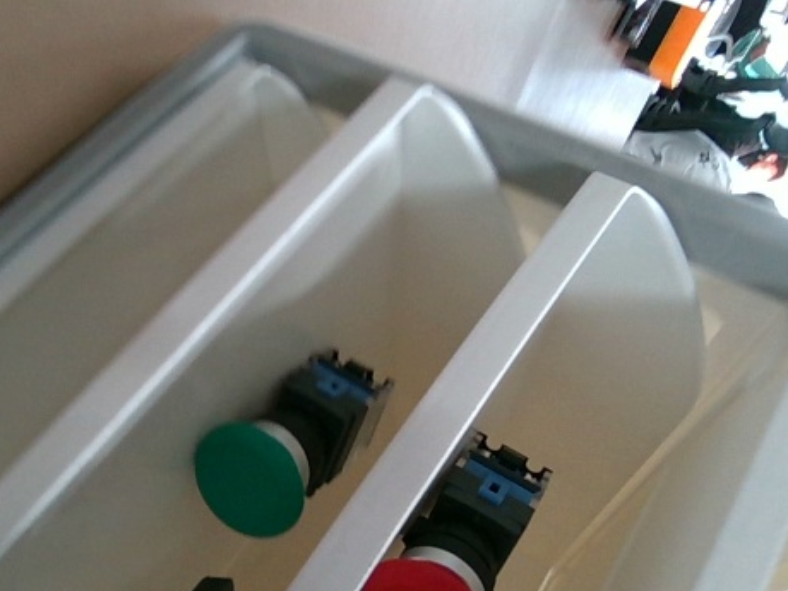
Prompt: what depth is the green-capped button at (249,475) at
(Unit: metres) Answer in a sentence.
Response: Seen from the camera, the green-capped button at (249,475) lies at a depth of 0.199 m.

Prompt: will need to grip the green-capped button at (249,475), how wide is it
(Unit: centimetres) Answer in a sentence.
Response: The width across the green-capped button at (249,475) works out to 3.7 cm.

